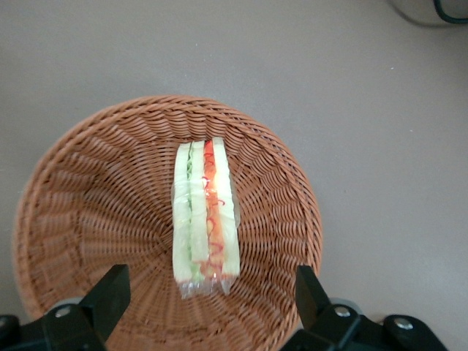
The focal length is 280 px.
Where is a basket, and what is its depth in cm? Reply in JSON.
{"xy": [95, 211], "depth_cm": 30.6}
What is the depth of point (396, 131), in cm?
34.8
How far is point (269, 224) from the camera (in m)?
0.323
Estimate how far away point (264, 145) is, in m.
0.273
